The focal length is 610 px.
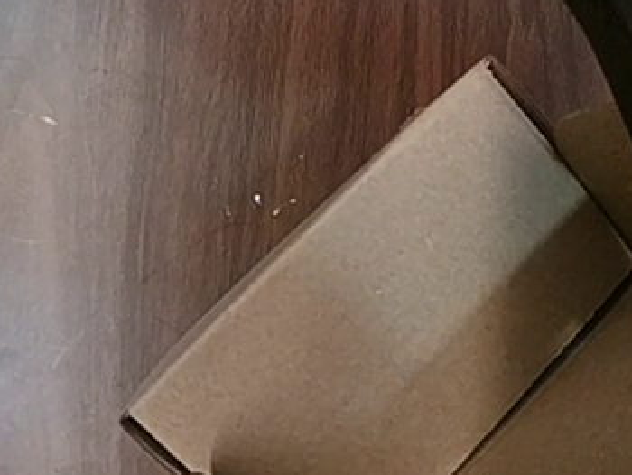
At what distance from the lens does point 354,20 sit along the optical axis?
23.0 centimetres

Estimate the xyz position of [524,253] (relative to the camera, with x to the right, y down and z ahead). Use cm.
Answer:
(4.8, 0.3, 13.6)

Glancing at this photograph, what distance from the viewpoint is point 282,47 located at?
225 millimetres

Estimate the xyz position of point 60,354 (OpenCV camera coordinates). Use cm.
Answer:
(-9.3, 4.0, 20.6)

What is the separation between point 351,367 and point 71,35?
0.17 m

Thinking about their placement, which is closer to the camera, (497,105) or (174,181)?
(497,105)

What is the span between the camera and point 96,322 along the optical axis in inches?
8.23

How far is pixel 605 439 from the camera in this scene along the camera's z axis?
9.3 centimetres

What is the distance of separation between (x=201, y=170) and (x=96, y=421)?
98mm

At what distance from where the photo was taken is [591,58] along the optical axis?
0.24 metres

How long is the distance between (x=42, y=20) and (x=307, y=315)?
0.553 ft

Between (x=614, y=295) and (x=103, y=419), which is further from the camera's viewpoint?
(x=103, y=419)

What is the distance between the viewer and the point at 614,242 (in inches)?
5.40

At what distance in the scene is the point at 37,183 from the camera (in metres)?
0.21

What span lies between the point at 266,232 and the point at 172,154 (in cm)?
4.4

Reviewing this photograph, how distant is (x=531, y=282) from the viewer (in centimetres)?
13.5

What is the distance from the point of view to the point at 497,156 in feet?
0.45

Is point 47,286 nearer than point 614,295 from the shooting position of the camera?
No

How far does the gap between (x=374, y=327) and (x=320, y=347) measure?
1.3 centimetres

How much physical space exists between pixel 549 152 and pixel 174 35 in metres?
0.15

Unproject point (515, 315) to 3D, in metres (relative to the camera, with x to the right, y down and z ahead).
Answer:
(0.046, 0.017, 0.134)
